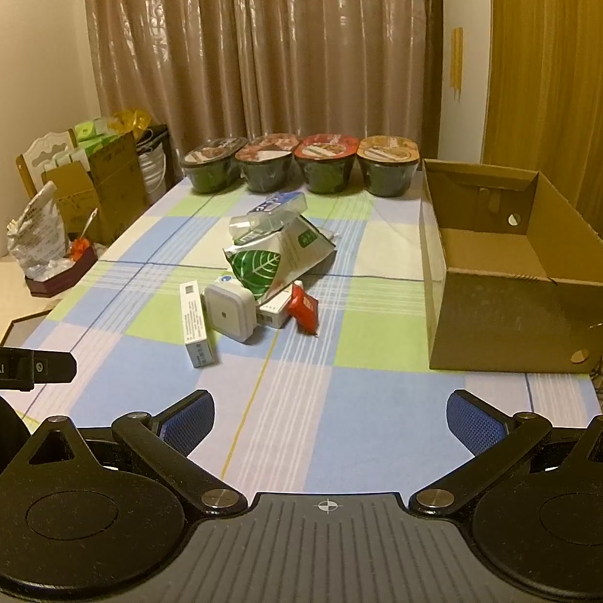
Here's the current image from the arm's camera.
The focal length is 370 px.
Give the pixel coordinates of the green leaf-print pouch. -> (270, 265)
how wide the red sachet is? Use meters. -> 0.055
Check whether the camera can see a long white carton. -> Yes.
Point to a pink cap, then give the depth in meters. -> No pink cap in view.
